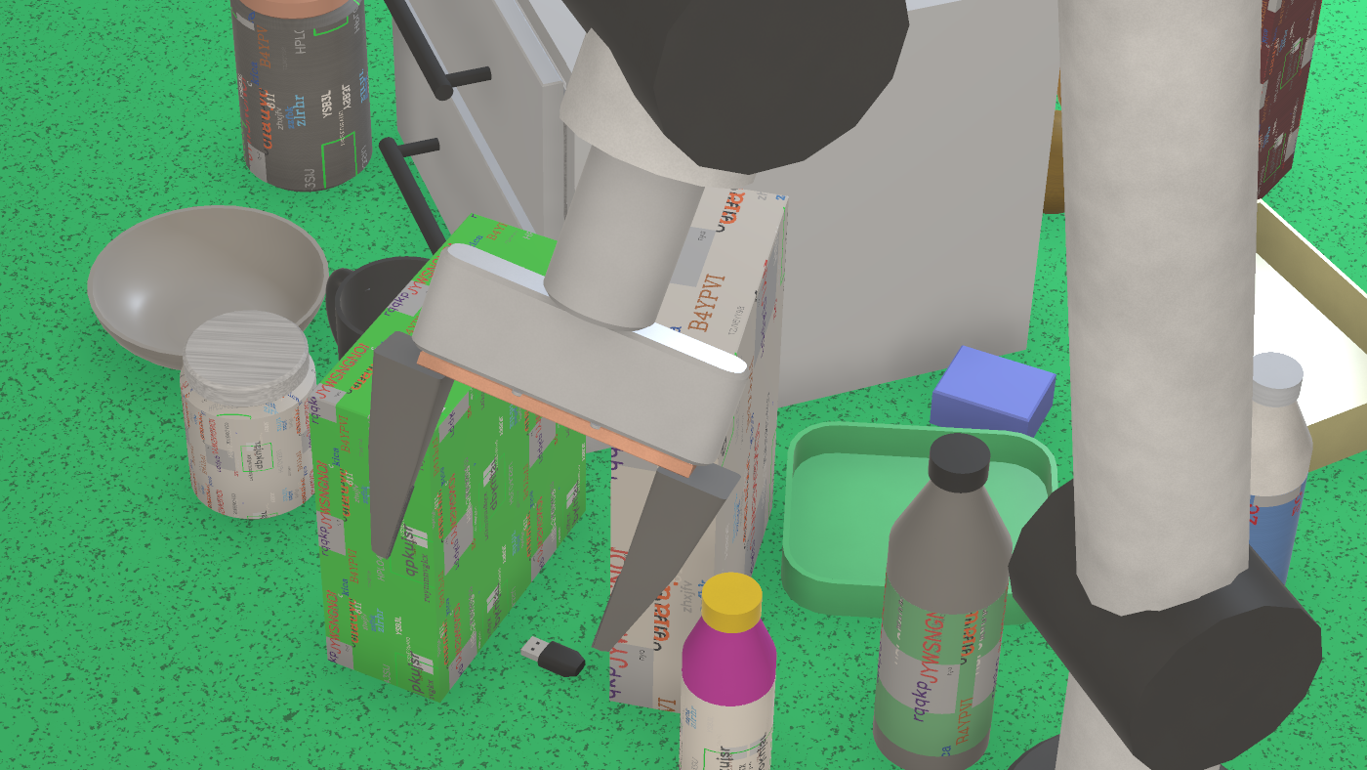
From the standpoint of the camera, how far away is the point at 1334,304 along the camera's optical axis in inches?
76.42

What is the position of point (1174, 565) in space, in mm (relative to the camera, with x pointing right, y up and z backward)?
(221, -81, -1417)

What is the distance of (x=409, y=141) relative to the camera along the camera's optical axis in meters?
2.032

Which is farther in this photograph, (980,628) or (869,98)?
(980,628)

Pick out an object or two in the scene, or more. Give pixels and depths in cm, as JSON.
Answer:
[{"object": "block", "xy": [992, 394], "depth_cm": 185.5}]

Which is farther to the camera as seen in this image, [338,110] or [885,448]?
[338,110]

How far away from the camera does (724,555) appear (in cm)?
164.6

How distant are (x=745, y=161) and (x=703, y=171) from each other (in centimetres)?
1.6

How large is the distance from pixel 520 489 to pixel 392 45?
54.8cm

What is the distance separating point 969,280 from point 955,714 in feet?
1.099

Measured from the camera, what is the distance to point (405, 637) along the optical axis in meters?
1.674

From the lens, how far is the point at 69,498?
1811 mm

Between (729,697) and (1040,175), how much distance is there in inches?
16.64

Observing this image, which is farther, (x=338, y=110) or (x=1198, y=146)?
(x=338, y=110)

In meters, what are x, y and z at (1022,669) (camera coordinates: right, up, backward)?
(0.185, -0.156, -1.723)

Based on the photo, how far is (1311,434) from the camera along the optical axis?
1.827 m

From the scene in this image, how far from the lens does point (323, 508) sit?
164.0cm

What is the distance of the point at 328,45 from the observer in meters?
1.958
